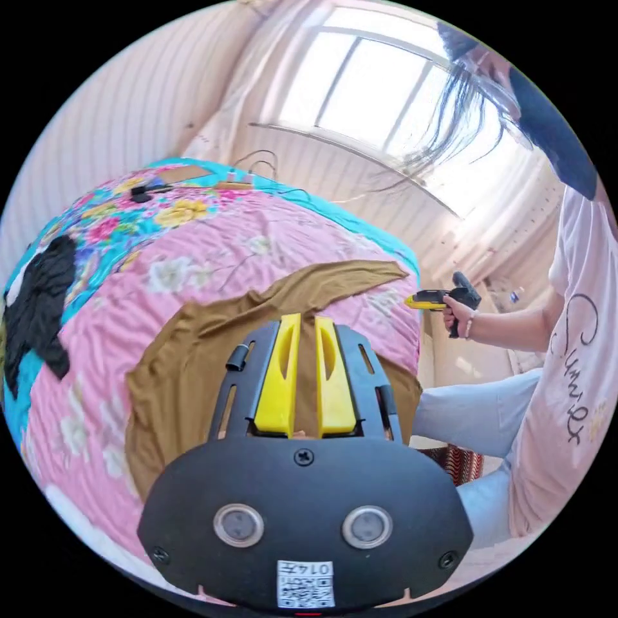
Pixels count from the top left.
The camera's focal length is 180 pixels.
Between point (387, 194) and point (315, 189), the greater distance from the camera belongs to point (315, 189).
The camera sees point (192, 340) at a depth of 0.295 m.
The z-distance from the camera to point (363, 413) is 0.063 m.
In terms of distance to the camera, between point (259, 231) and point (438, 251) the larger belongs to point (438, 251).
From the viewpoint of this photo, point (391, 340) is 0.453 m away.
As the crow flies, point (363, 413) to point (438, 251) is 1.678 m.
